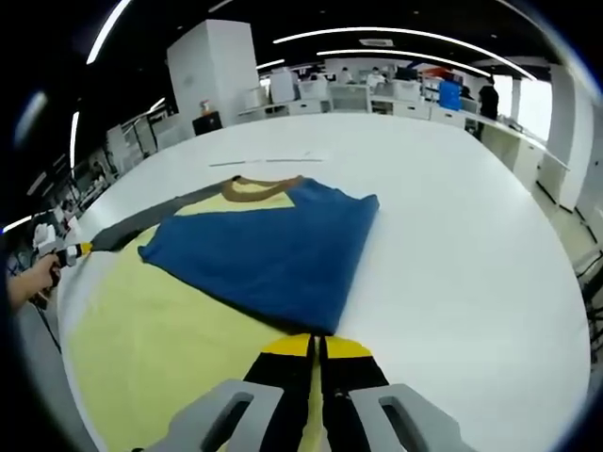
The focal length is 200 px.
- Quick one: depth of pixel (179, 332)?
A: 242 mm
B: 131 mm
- B
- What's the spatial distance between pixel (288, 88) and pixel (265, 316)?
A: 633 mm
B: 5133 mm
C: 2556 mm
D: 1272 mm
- C
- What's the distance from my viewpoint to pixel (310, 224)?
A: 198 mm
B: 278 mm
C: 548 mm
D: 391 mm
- A
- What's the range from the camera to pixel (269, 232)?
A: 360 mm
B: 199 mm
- B
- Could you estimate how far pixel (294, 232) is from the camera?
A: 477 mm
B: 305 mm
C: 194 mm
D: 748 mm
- C
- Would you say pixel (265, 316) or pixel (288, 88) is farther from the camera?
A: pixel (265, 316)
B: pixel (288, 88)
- B
